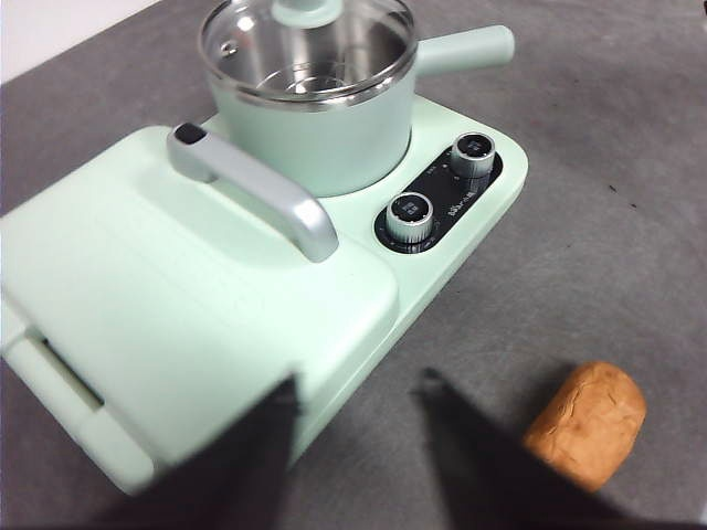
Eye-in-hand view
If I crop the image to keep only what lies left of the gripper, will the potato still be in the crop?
no
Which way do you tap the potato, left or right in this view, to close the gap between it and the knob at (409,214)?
left
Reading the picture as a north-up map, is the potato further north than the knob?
no
